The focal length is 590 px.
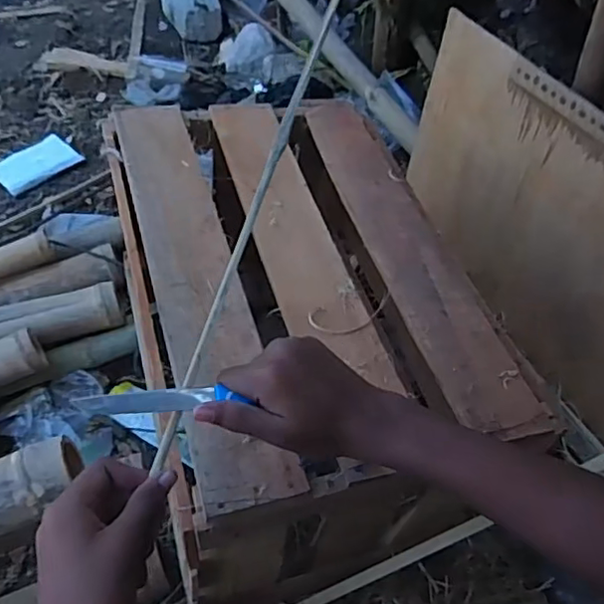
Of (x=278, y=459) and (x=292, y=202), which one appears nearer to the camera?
(x=278, y=459)

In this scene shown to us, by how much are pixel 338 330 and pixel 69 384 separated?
1.949ft

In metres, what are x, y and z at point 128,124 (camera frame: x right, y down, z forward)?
(-0.215, -0.217, 0.780)

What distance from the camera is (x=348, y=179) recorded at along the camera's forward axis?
0.756 m

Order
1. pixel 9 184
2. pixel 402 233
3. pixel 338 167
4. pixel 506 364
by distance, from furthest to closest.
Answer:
pixel 9 184 → pixel 338 167 → pixel 402 233 → pixel 506 364

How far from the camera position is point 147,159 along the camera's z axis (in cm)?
73.8

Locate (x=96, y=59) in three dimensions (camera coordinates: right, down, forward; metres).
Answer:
(-0.518, -0.604, 1.602)

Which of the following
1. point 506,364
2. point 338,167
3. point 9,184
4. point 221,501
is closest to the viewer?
point 221,501

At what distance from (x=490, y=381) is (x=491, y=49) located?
21.62 inches

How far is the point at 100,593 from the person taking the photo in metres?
0.311

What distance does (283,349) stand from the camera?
404 mm

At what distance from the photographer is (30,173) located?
137.5cm

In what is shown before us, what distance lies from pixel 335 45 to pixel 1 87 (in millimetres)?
869

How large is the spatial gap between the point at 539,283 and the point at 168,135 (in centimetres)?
56.3

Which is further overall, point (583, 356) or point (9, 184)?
point (9, 184)

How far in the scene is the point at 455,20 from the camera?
0.948 meters

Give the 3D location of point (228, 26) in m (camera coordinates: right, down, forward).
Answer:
(-0.190, -0.722, 1.675)

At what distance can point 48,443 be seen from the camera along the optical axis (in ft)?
2.024

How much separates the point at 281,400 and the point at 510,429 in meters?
0.253

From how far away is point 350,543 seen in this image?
2.173 feet

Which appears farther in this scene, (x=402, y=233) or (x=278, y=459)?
(x=402, y=233)

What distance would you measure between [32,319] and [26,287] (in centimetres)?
14.5

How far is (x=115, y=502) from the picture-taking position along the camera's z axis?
360mm
